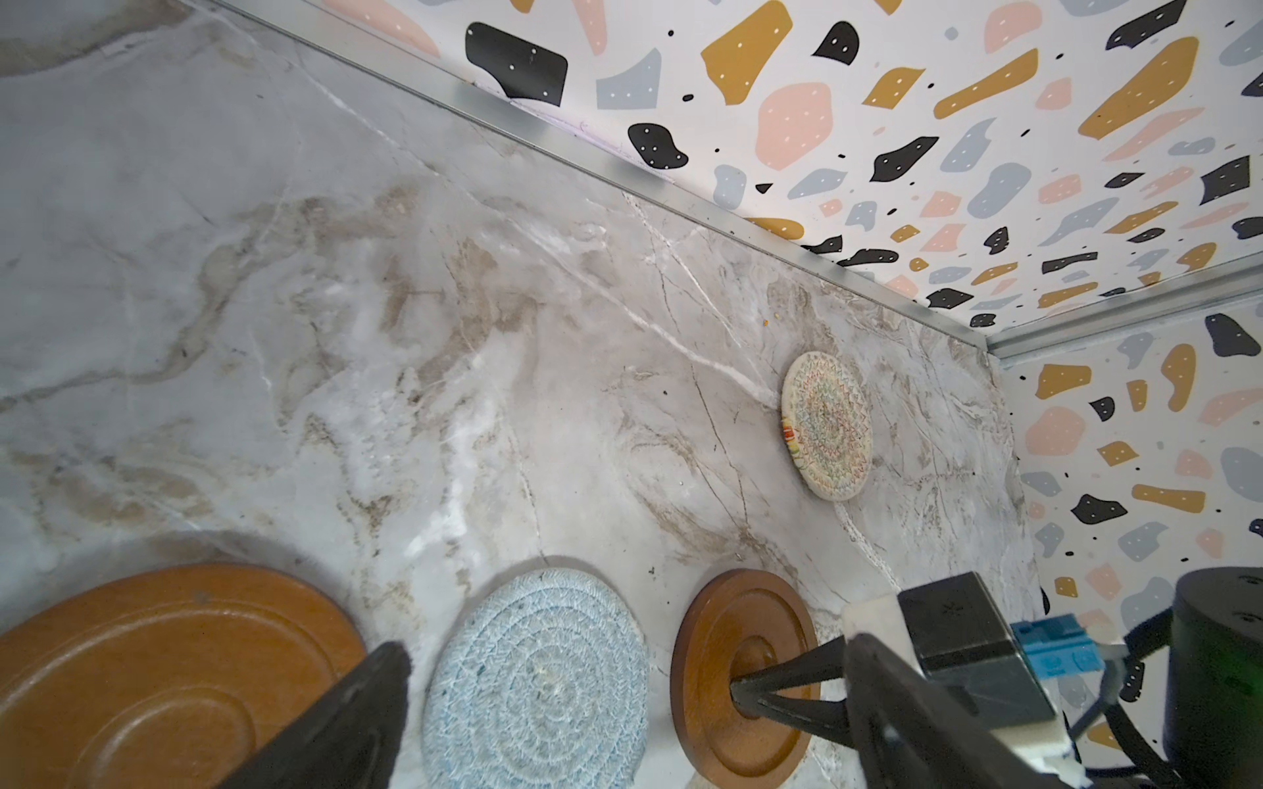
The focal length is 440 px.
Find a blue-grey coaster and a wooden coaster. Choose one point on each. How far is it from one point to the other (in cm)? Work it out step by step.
Blue-grey coaster: pixel (533, 716), depth ≈ 19.0 cm
Wooden coaster: pixel (747, 628), depth ≈ 25.6 cm
Offset in the image plane ≈ 11.1 cm
Depth offset = 25.6 - 19.0 = 6.6 cm
Distance = √(offset in the image plane² + depth offset²) = √(11.1² + 6.6²) = 12.9 cm
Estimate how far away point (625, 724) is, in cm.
21.1
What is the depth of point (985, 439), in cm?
49.3
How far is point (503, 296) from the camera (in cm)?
22.5
